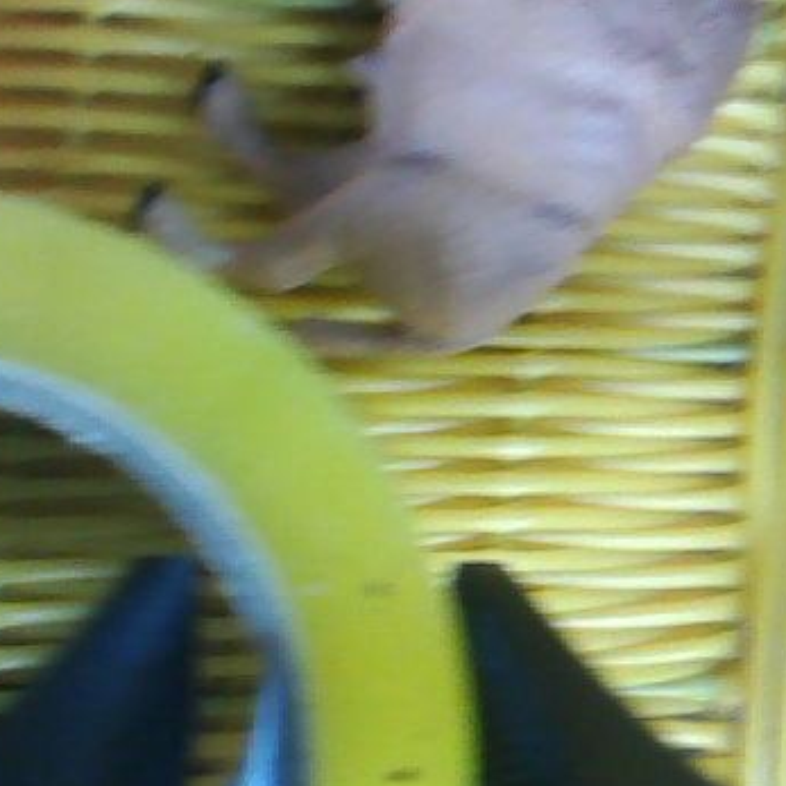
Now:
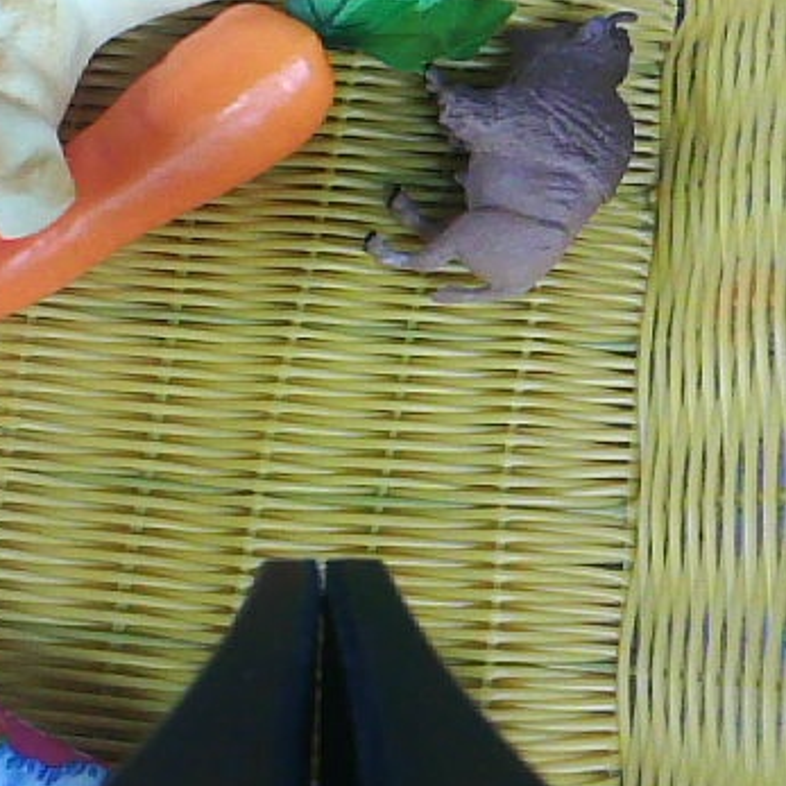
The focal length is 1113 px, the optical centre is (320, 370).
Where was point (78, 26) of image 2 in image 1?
out of view
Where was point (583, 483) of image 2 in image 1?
[643, 641]
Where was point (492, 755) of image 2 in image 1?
on the gripper
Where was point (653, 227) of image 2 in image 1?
[785, 104]
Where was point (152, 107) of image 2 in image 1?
out of view
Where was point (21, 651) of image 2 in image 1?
out of view
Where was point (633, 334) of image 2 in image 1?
[742, 328]
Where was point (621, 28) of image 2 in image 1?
out of view
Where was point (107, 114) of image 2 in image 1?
out of view
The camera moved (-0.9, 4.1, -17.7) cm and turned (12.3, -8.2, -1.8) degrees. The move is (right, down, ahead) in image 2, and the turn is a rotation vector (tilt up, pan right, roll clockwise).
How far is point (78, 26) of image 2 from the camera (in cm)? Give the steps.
In image 1: out of view, so can't triangulate
Depth by eye ~ 30.2 cm
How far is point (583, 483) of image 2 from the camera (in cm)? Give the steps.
In image 1: (643, 641)
Lens distortion: small
Corrected for the turn = (643, 641) rotated by (-12.3, 8.2, 1.8) degrees = (847, 952)
Parallax in y = 952 - 483 = 469 px
Pixels from centre = 952 - 370 = 582 px
Depth = (focal length * move down - pixels from centre * move ahead) / parallax = (1113 * 4.1 - 582 * (-17.7)) / 469 = (4563.3 - (-10301.4)) / 469 = 14864.7 / 469 = 31.7 cm
